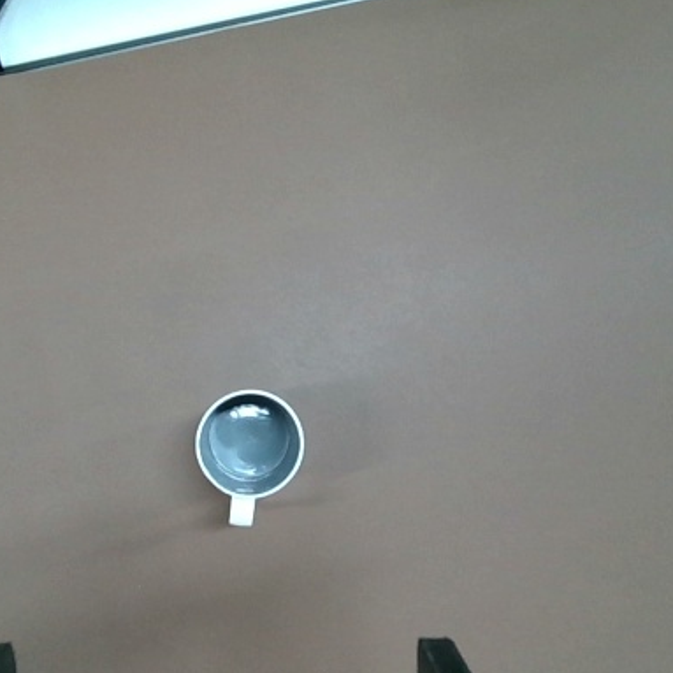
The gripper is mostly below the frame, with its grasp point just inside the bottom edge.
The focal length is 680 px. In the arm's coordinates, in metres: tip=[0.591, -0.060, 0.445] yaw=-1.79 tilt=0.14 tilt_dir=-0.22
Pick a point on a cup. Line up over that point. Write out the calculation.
Cup: at (248, 436)
Going straight down, the gripper lands at: (244, 494)
Gap right in the image ≈ 0.003 m
Gap up in the image ≈ 0.044 m
Image right, in the arm's axes = (cos(yaw), sin(yaw)) = (cos(-1.79), sin(-1.79)) = (-0.217, -0.976)
Image up, in the arm's axes = (-sin(yaw), cos(yaw)) = (0.976, -0.217)
Move = gap right × image right + gap up × image up = 0.003 × (-0.217, -0.976) + 0.044 × (0.976, -0.217) = (0.042, -0.012) m
Goal = tip + move = (0.591, -0.060) + (0.042, -0.012) = (0.633, -0.072) m
Distance to move = √(0.042² + (-0.012)²) = 0.044 m
Lined up before the move (within 0.02 m)? 0.044 ≥ 0.02, so no
